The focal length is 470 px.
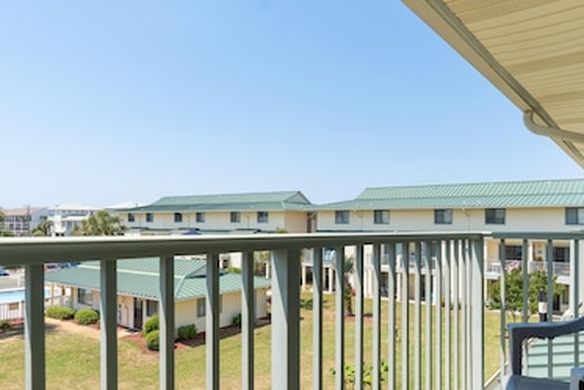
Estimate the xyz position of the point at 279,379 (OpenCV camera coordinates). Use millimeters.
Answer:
(-29, 474, 1168)

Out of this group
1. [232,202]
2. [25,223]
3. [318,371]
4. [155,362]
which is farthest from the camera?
[232,202]

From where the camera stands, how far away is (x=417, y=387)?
175cm

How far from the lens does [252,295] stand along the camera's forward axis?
112cm

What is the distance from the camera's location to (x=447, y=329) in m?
2.11

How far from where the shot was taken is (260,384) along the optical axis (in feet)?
4.54

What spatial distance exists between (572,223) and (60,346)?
21.8 metres

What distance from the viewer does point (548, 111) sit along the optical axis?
13.5ft

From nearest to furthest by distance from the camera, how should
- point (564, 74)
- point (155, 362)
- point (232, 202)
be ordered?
1. point (155, 362)
2. point (564, 74)
3. point (232, 202)

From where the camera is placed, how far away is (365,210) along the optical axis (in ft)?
79.6

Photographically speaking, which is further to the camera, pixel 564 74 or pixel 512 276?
pixel 512 276

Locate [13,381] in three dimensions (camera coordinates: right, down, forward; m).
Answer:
(-0.46, 0.32, 0.83)

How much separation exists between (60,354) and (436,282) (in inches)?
61.6

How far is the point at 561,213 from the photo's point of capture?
18.9 metres

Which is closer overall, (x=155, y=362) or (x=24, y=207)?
(x=155, y=362)

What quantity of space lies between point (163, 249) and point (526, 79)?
3.17 m

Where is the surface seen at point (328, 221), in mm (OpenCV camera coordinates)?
(2131, 1571, 26374)

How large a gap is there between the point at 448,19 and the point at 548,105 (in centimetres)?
219

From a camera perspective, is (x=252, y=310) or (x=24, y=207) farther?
(x=24, y=207)

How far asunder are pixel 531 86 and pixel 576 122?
1.53 m

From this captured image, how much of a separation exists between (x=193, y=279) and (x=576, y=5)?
2.23 m

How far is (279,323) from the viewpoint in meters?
1.19

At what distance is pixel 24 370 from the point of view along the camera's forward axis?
30.8 inches
